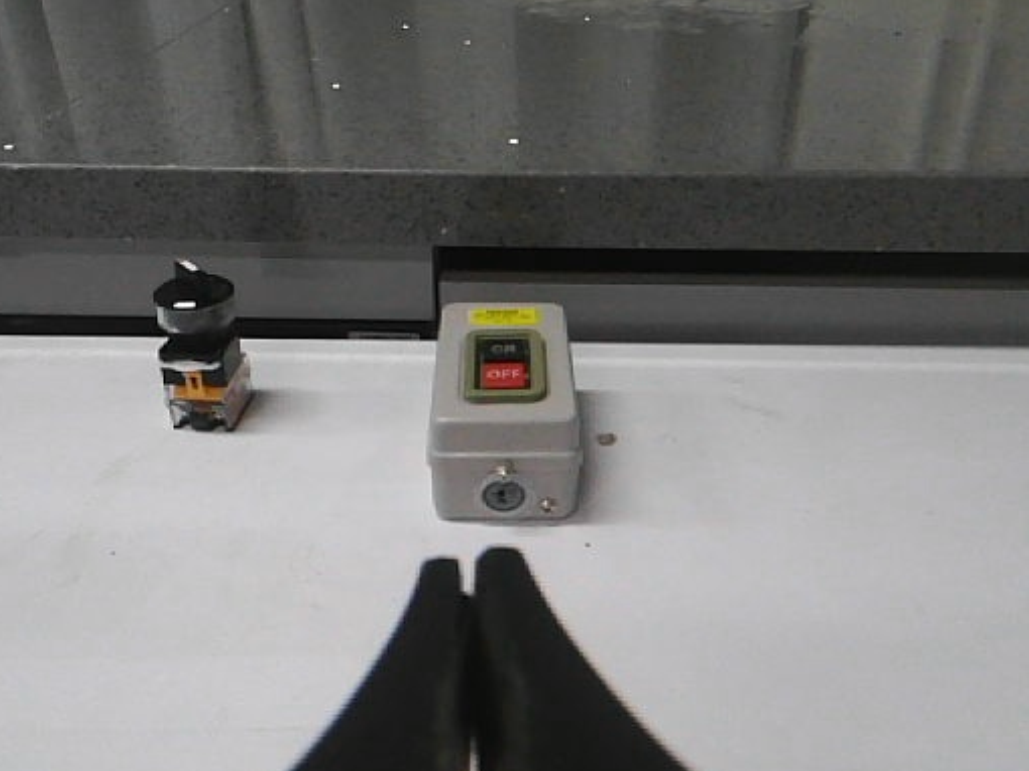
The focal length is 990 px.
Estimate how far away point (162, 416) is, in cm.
46.5
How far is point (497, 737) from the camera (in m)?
0.082
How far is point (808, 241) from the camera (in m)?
0.479
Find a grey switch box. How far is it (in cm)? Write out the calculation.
Pixel: (503, 451)
Opposite edges: (432, 411), (578, 411)
Size in the image = 578 - 432 = 146 px
Real size: about 5.5 cm
Distance = focal length * real size / size in the image = 990 * 5.5 / 146 = 37.3 cm
